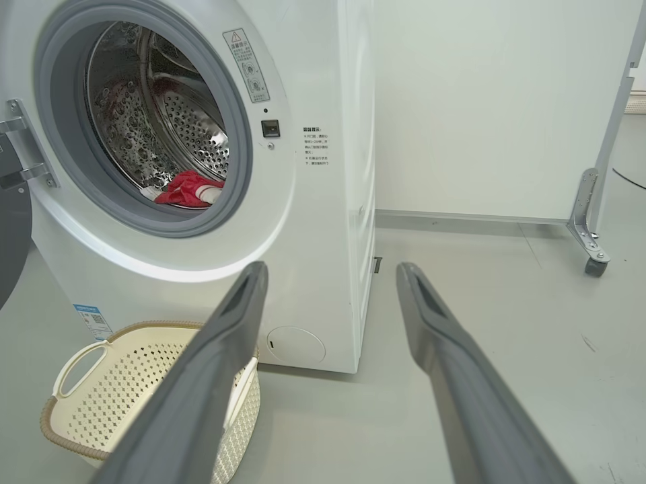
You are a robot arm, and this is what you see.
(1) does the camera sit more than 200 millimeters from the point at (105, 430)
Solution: Yes
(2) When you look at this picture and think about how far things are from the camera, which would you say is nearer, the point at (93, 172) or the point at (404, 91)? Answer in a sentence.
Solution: Of the point at (93, 172) and the point at (404, 91), nearest the camera position is the point at (93, 172).
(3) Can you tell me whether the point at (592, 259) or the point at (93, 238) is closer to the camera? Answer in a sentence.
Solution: Depth-wise, of the point at (592, 259) and the point at (93, 238), the nearer is the point at (93, 238).
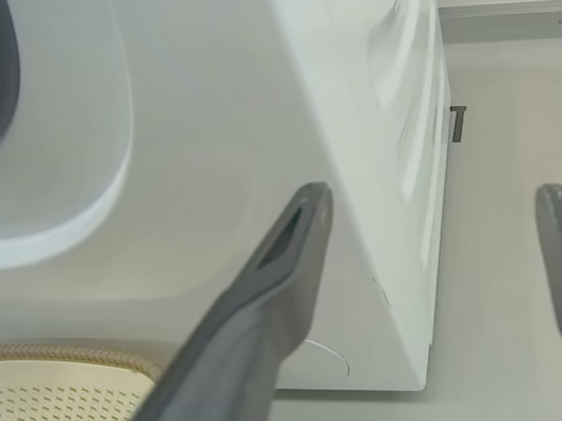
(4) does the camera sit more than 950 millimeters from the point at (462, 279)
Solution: No
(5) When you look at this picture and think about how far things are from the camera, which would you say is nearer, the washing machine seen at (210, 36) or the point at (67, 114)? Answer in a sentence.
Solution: Of the washing machine seen at (210, 36) and the point at (67, 114), nearest the camera position is the washing machine seen at (210, 36).
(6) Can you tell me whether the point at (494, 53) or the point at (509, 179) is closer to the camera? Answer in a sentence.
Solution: Depth-wise, of the point at (494, 53) and the point at (509, 179), the nearer is the point at (509, 179).
